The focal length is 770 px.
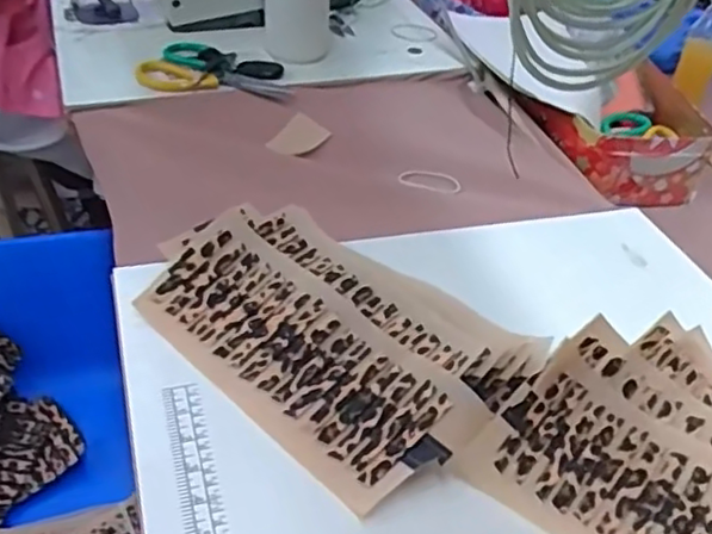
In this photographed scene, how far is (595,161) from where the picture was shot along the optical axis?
0.919m

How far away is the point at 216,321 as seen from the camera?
0.593 m

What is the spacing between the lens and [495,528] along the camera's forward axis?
500mm

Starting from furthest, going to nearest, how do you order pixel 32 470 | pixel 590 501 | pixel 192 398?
pixel 32 470 → pixel 192 398 → pixel 590 501

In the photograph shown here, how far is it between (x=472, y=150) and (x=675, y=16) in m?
0.688

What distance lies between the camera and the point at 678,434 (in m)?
0.526

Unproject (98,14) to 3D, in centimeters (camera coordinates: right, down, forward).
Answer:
(-35.6, -34.9, 106.8)

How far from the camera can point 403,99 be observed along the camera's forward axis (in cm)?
95.5

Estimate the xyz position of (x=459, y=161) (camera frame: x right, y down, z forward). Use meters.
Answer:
(0.116, -0.118, 0.857)

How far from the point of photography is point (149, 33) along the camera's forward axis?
103.1 centimetres

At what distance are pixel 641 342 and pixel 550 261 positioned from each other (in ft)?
0.700

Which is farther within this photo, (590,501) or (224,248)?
(224,248)

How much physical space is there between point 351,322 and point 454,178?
31.1cm

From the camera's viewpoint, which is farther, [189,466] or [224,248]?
[224,248]

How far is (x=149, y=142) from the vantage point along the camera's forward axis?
85.3cm

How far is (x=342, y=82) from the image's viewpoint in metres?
0.956

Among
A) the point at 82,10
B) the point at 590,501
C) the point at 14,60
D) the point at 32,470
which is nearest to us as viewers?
the point at 590,501

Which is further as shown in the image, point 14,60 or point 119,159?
point 14,60

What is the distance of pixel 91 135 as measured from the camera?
2.836ft

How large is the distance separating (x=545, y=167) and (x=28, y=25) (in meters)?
0.849

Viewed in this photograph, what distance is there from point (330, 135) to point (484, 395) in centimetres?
42.1

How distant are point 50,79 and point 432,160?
0.733 metres

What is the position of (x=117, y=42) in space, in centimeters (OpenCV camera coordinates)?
(-31.7, -29.9, 102.5)
